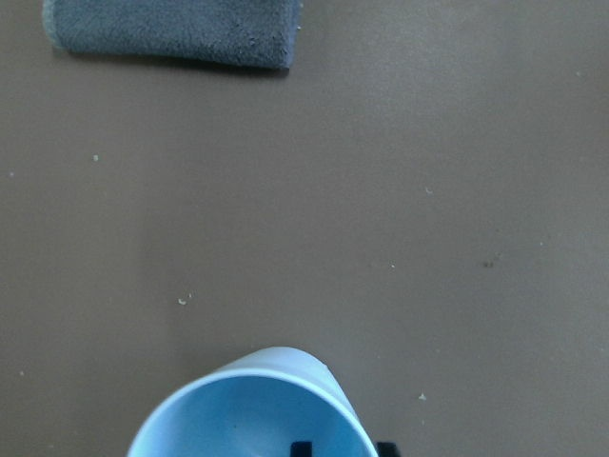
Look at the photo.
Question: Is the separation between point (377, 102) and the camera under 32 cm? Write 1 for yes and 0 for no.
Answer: 1

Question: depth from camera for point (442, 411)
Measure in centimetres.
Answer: Close to 20.4 cm.

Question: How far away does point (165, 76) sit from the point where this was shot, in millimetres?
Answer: That's 223 mm.

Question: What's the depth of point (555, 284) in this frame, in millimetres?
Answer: Maybe 206 mm.

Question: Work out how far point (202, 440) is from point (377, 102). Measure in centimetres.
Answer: Estimated: 17.3 cm.

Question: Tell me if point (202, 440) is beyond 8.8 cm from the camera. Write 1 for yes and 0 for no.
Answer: 1

